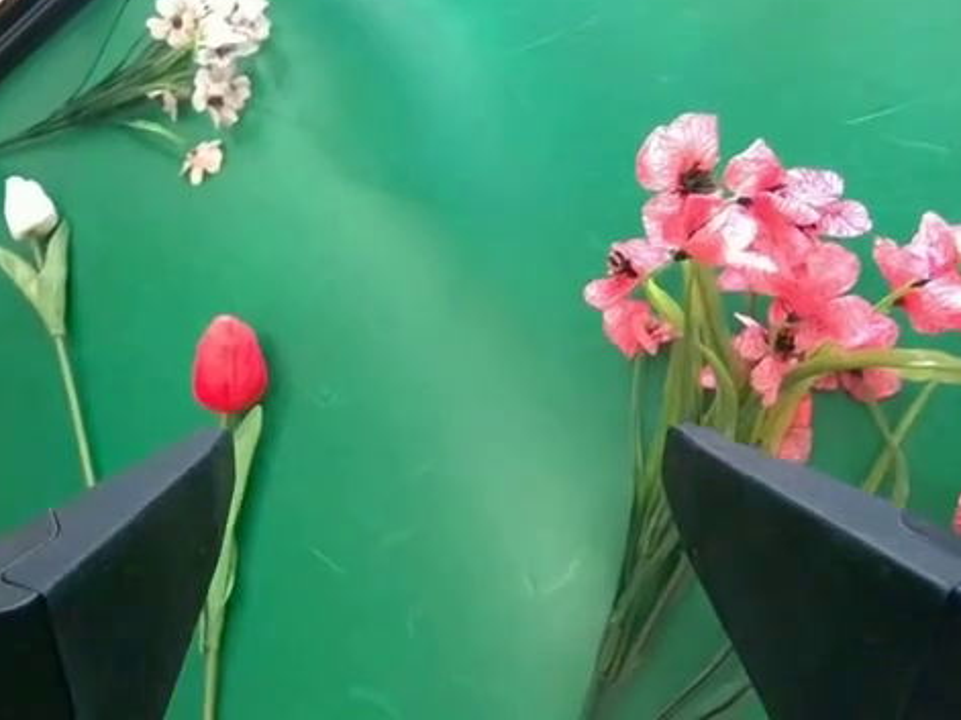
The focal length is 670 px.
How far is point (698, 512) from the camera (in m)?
0.098
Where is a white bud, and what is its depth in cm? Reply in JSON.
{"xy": [27, 202], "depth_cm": 44.8}
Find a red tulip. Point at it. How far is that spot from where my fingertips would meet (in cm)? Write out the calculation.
Where the fingertips would meet: at (468, 459), depth ~ 10.9 cm
Red tulip: at (231, 376), depth ~ 31.4 cm
Ahead = object depth - fingertip depth = 31.4 - 10.9 = 20.5 cm
Right of the fingertips ~ -9.2 cm
Down from the fingertips ~ -0.5 cm
Distance = sqrt(ahead**2 + right**2 + down**2) = sqrt(20.5**2 + (-9.2)**2 + (-0.5)**2) = 22.5 cm
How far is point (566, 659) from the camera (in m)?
0.235
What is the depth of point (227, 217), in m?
0.391
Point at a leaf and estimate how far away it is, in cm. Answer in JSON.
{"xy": [54, 274], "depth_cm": 42.7}
